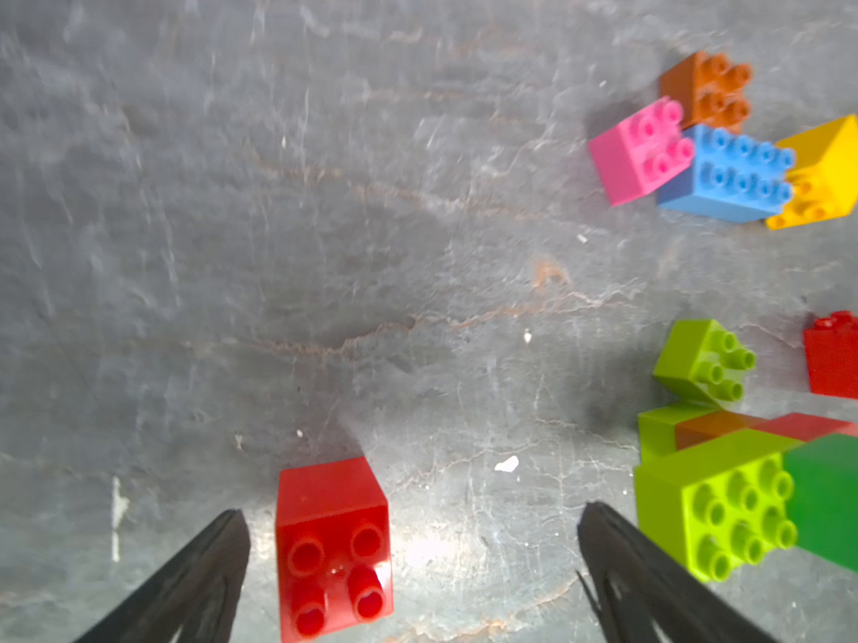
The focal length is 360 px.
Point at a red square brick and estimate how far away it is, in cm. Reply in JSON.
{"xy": [335, 548], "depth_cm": 10.2}
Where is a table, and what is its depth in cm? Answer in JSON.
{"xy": [174, 275], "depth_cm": 12.3}
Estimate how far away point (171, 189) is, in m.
0.123
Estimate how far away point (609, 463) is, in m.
0.179
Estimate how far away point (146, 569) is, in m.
0.121
